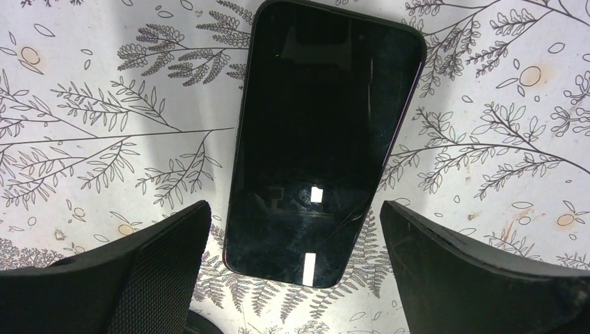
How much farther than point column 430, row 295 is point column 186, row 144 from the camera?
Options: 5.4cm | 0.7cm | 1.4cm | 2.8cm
5.4cm
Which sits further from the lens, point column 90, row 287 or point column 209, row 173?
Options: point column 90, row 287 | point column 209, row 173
point column 209, row 173
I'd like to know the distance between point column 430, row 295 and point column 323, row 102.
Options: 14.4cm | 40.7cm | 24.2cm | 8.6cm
8.6cm
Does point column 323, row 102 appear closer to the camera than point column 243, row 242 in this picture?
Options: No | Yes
Yes
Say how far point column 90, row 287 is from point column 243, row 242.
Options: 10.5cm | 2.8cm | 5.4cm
10.5cm
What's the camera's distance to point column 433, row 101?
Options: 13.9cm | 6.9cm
13.9cm
